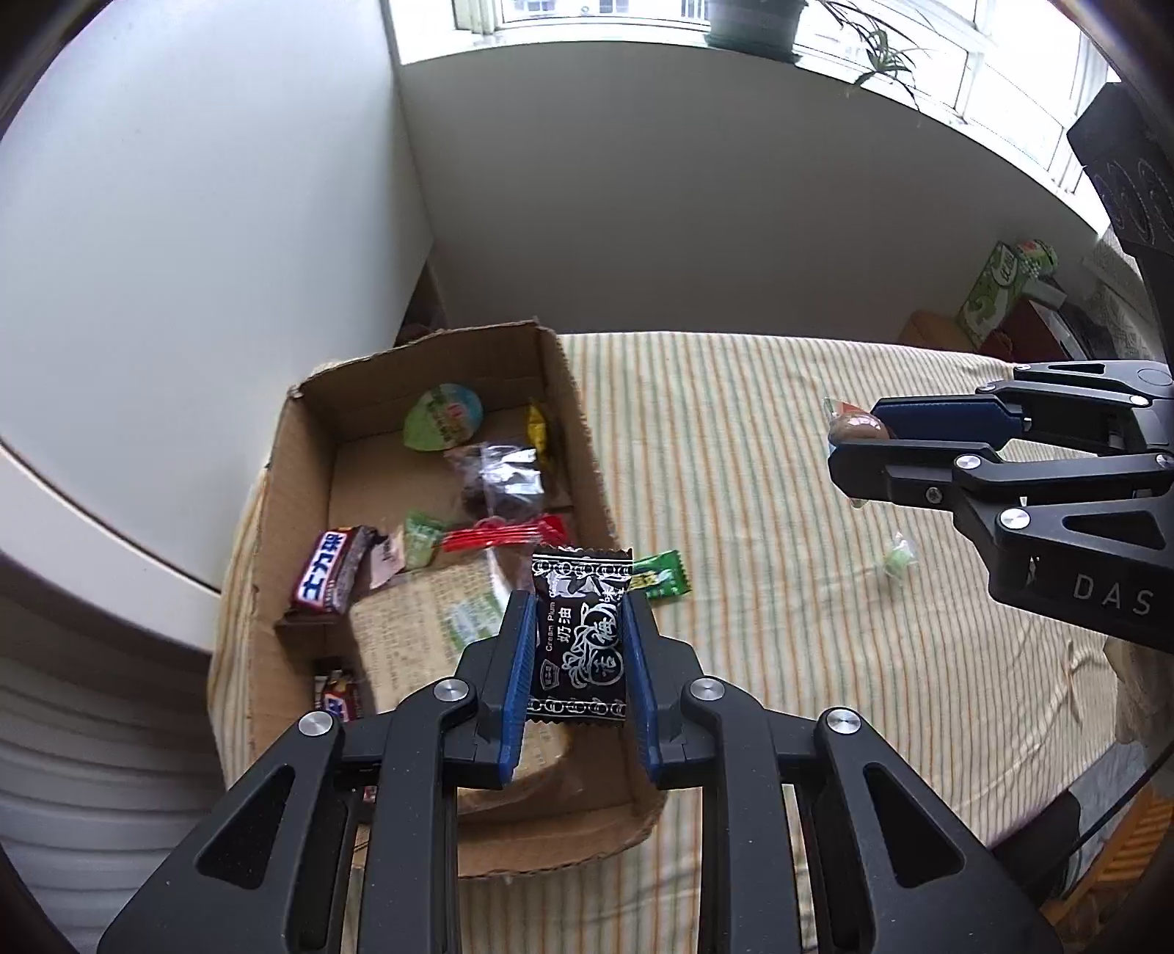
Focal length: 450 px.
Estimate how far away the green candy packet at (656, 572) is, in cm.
23.4
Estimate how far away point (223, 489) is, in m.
0.226
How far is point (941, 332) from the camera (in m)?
0.679
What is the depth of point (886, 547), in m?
0.230
